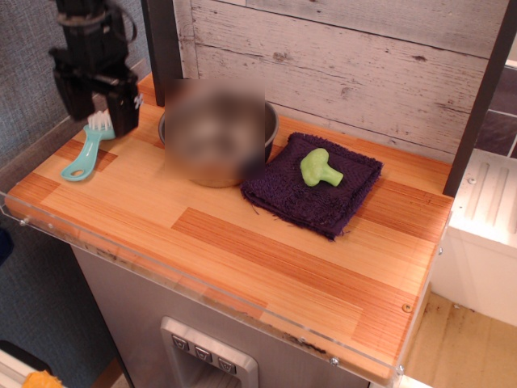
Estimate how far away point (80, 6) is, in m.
0.396
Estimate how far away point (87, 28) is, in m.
0.405
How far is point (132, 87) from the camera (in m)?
0.429
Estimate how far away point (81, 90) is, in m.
0.480
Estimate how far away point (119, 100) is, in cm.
43.3
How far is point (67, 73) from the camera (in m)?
0.460
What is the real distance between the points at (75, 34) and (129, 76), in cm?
5.4
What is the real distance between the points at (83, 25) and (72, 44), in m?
0.031
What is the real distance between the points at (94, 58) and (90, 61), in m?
0.003
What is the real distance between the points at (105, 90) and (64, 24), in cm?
6.7
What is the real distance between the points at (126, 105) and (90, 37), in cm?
6.4
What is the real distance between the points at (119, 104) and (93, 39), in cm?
5.8
